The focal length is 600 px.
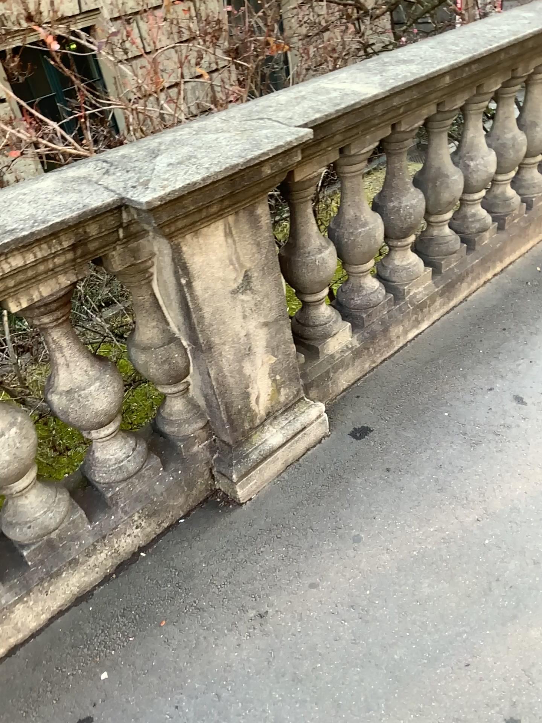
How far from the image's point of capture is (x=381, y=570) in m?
1.64

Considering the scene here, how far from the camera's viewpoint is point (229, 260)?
1595 millimetres

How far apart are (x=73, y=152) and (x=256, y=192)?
536 millimetres

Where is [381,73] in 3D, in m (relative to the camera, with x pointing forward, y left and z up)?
(1.93, -0.36, 0.91)

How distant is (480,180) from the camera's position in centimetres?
257

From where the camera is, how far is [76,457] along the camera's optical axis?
1.78 metres

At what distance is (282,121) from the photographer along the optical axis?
1601 millimetres

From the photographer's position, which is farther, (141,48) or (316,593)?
(141,48)

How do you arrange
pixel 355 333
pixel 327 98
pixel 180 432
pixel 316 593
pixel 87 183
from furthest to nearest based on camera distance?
pixel 355 333 > pixel 180 432 > pixel 327 98 > pixel 316 593 > pixel 87 183

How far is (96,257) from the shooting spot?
4.55 feet

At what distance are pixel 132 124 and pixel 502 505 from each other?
5.28 feet

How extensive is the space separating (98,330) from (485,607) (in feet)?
4.98

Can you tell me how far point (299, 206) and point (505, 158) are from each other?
130 centimetres

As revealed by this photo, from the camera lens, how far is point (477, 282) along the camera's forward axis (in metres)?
2.72

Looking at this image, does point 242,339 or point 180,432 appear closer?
point 242,339

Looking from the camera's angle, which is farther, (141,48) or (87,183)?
(141,48)

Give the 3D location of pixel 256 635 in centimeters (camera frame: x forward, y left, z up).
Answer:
(153, 3, -72)

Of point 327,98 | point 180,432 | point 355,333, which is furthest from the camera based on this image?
point 355,333

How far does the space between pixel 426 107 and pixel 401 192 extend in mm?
304

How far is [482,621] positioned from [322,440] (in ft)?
2.53

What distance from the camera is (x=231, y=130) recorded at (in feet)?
5.18

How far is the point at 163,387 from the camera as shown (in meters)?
1.72

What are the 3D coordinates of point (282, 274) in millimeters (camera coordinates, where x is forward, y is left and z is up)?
(2010, -43, 269)
